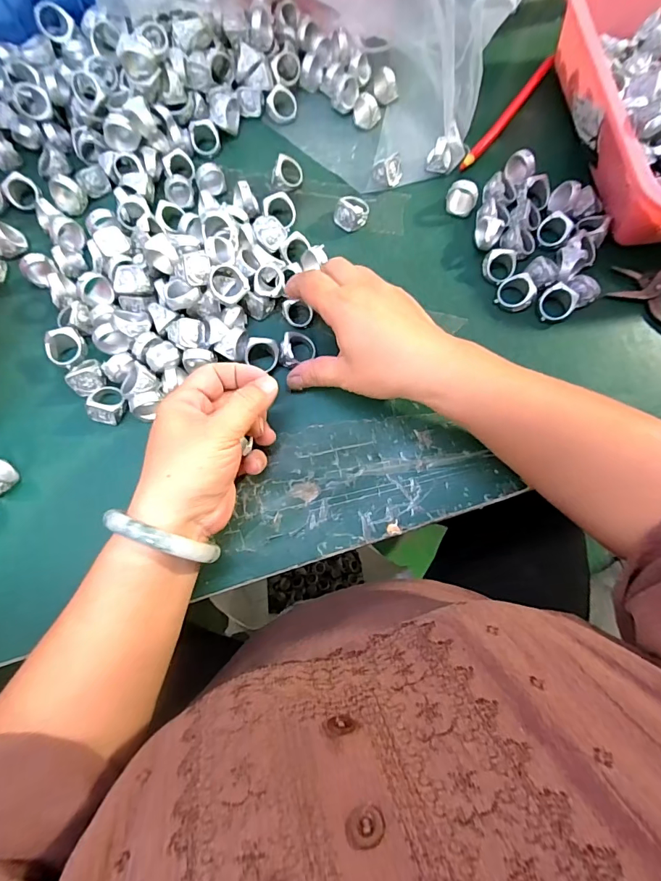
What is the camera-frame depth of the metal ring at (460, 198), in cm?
36.8
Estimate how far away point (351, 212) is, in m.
0.36
